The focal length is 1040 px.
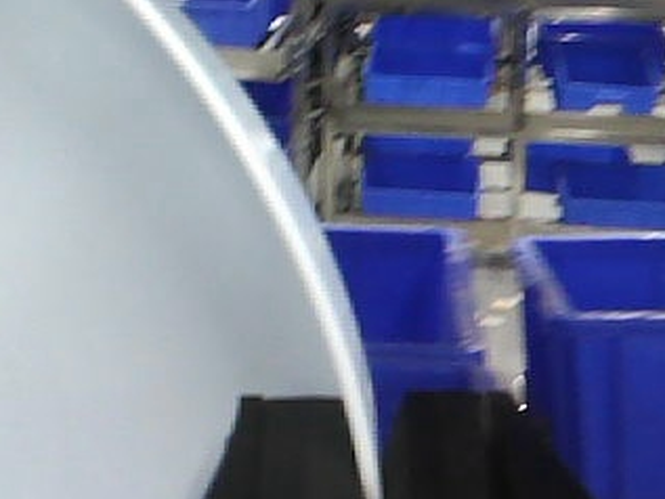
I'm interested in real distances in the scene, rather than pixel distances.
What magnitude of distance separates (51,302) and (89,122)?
2.5 cm

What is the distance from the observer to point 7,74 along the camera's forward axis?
133mm

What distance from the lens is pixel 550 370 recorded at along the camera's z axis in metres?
0.797

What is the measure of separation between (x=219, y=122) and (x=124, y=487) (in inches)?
2.19

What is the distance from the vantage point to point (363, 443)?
4.35 inches

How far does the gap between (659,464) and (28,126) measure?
28.03 inches

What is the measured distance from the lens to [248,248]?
0.423 ft

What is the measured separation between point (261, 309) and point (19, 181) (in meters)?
0.037

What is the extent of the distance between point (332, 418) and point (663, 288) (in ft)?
3.145

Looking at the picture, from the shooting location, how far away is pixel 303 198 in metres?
0.119

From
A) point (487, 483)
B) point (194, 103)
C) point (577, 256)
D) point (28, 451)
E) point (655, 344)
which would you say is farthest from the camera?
point (577, 256)

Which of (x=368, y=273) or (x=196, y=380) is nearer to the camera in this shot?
(x=196, y=380)

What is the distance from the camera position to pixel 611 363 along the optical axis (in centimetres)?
75.6

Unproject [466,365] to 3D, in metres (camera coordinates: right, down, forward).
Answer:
(0.081, 0.070, 0.631)

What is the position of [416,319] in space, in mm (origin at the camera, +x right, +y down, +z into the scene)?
(87, 73, 1078)

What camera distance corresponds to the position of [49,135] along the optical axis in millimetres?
134

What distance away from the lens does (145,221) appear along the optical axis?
0.441 feet

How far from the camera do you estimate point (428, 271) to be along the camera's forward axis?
1.063 m

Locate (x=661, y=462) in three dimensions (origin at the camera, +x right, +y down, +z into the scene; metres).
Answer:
(0.241, 0.155, 0.766)

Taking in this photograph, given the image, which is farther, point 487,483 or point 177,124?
point 177,124

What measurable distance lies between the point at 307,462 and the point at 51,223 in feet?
0.173

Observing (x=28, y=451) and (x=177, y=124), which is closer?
(x=177, y=124)

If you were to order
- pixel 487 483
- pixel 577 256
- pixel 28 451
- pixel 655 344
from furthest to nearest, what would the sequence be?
1. pixel 577 256
2. pixel 655 344
3. pixel 28 451
4. pixel 487 483
